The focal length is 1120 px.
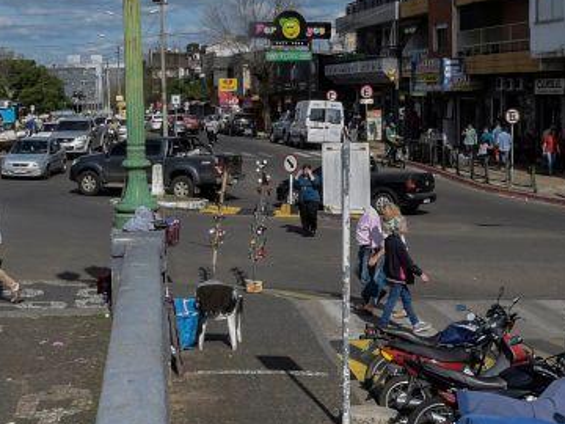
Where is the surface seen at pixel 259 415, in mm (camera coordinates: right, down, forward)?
(-199, 1667, 9371)

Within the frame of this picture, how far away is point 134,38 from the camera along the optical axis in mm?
13204

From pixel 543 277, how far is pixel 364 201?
10.4 meters

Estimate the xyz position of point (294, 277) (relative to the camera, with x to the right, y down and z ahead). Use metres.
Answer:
(0.17, 1.05, 18.34)

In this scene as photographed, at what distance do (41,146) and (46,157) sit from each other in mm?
572

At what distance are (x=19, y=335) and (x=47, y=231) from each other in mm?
12024

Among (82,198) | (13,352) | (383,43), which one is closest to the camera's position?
(13,352)

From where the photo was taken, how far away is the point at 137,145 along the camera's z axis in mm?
12948

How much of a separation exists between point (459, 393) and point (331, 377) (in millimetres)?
3017

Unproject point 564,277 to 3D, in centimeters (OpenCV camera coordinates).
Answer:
(454, 103, 1866)

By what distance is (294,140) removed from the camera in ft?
200

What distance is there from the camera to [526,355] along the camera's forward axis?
10.1 m

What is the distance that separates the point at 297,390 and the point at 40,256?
34.8 ft

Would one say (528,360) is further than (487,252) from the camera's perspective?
No

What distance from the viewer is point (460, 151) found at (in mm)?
47705

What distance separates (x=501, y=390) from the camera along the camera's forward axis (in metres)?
8.73

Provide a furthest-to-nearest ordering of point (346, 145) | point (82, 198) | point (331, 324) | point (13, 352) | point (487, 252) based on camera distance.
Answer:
point (82, 198) > point (487, 252) > point (331, 324) > point (13, 352) > point (346, 145)

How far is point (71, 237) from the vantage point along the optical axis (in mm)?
22581

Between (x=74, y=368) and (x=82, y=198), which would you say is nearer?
(x=74, y=368)

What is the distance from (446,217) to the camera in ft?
91.2

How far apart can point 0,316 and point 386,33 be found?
5534 cm

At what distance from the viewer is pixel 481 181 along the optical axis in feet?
123

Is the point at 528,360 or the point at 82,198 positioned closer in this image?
the point at 528,360
